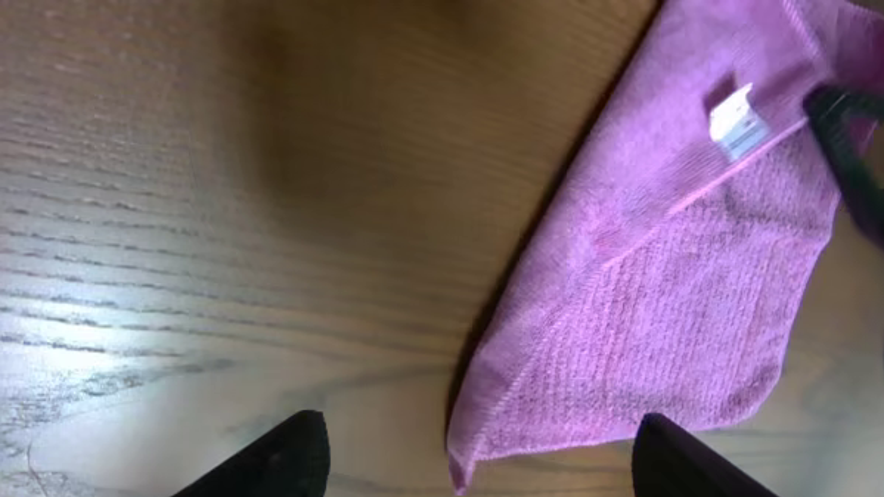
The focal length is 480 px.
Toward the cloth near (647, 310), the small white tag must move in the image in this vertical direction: down.
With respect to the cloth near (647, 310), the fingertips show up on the left side of the frame.
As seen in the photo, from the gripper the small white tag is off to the right.
